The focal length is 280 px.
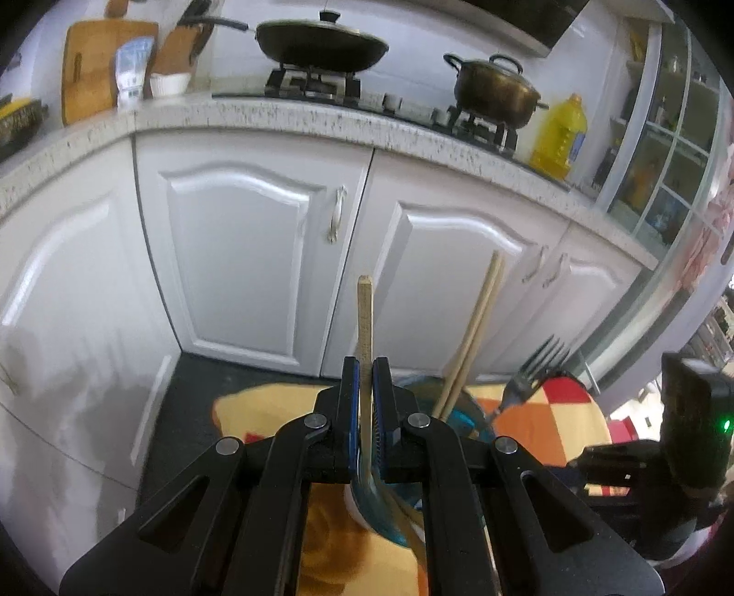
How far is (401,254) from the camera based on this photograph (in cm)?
53.9

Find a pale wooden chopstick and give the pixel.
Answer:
(365, 317)

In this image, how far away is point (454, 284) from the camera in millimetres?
594

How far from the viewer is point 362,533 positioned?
0.205m

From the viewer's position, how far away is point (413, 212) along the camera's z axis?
0.479 meters

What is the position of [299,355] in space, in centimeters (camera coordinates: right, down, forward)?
(-17.7, 15.4, 76.4)

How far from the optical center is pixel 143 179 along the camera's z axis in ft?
1.268

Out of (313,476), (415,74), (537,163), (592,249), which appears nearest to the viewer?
(313,476)

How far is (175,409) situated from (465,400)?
0.806 m

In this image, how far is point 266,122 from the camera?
33.9 cm

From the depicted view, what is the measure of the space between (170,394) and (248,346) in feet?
1.016

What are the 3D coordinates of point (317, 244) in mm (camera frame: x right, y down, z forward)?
(-86, -105, 518)

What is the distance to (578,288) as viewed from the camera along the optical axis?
61.0 centimetres

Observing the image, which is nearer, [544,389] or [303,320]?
[544,389]

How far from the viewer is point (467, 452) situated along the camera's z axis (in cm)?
6.8

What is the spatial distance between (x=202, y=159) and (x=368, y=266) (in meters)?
0.378

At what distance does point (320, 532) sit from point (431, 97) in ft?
3.655

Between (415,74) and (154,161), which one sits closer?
(154,161)
